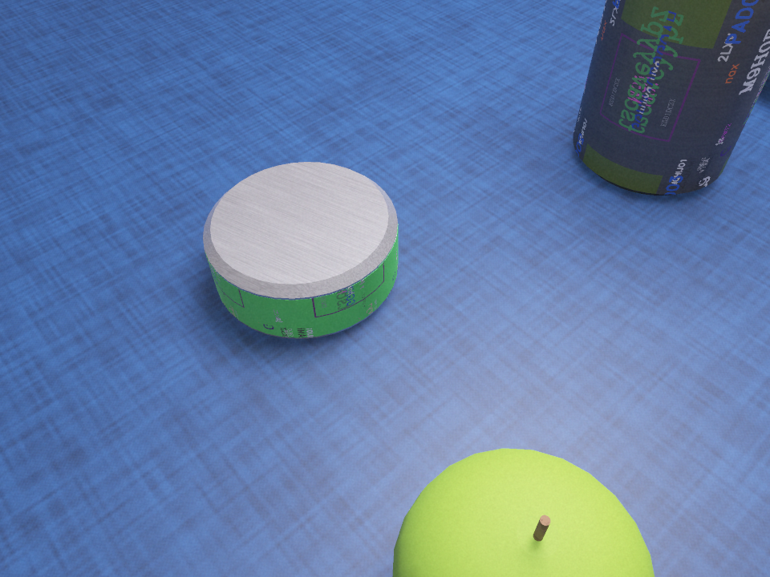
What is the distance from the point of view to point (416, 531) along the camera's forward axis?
0.568 feet

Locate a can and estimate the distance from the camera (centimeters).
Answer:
[302, 249], 26.9 centimeters

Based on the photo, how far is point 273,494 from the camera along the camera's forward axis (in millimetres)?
236

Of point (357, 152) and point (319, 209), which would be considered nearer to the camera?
point (319, 209)

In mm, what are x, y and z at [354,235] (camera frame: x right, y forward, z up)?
(-13, 274, 23)

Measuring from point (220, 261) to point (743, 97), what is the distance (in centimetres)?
24.3

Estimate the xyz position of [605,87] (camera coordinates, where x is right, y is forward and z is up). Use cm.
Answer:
(10.7, 31.3, 9.7)

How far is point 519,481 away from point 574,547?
0.021m

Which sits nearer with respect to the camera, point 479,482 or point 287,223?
point 479,482

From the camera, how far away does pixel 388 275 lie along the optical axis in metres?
0.282

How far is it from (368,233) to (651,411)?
13.4cm

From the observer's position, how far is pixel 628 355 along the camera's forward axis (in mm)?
274

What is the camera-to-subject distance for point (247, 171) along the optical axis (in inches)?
14.08

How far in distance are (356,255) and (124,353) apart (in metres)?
0.109

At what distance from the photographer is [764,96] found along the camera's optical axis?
397 mm

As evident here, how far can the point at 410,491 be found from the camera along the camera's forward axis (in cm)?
23.6

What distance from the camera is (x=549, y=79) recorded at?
16.27 inches

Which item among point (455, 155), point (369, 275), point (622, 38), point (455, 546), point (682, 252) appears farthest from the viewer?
point (455, 155)
